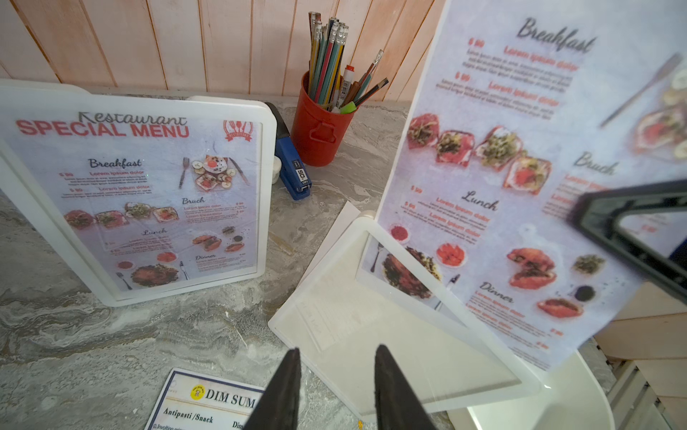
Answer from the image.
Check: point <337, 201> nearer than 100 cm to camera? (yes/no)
yes
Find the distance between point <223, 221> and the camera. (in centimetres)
The camera is 23.1 cm from point <223, 221>.
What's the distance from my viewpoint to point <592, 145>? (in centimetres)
Roughly 11.0 cm from the viewpoint.
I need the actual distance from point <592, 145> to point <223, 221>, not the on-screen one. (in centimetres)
Approximately 25.9 cm.
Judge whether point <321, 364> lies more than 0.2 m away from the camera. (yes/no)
yes
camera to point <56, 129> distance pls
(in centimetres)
Around 13.7 cm.
